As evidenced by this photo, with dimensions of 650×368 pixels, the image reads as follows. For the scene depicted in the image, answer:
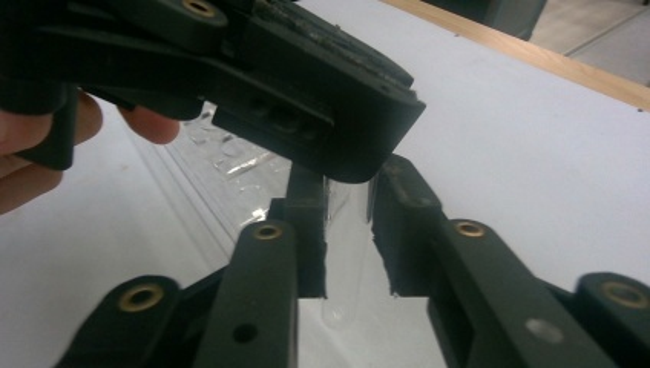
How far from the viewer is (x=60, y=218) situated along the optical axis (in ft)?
0.696

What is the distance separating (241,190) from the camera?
0.228 meters

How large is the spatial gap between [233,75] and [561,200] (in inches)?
9.48

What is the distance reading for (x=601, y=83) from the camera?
374 mm

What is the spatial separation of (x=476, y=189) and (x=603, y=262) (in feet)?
0.273

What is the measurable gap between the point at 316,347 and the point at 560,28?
2.674 meters

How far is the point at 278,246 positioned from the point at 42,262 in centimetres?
20.0

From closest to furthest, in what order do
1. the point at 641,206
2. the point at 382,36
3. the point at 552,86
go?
the point at 641,206 < the point at 552,86 < the point at 382,36

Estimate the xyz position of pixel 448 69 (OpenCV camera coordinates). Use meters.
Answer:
(0.130, -0.120, 0.349)

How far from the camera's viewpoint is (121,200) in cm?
22.3

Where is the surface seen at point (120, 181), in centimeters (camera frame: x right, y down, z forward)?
(-14.4, -0.2, 23.3)

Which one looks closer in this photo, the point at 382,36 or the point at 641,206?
the point at 641,206

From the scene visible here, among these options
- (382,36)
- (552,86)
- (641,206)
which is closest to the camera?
(641,206)

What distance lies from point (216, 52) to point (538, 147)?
27.0 cm

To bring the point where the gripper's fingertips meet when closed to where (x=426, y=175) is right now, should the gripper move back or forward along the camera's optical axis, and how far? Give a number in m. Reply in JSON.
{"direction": "forward", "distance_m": 0.132}

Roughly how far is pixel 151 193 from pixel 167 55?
16.9cm

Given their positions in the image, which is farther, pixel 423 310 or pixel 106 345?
pixel 423 310

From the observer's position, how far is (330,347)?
0.165m

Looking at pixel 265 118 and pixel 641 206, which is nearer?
pixel 265 118

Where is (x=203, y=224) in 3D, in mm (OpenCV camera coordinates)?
(-77, 26, 212)

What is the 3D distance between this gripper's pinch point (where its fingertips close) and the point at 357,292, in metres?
0.087

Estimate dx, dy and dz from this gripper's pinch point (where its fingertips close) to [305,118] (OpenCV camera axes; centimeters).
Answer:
(-1.4, -2.4, -2.1)

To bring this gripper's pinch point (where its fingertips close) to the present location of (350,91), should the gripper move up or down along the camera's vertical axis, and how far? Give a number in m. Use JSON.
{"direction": "up", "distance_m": 0.031}

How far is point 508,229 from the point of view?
0.701 ft

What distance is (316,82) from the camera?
89mm

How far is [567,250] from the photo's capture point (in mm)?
204

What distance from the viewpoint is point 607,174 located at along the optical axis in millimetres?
250
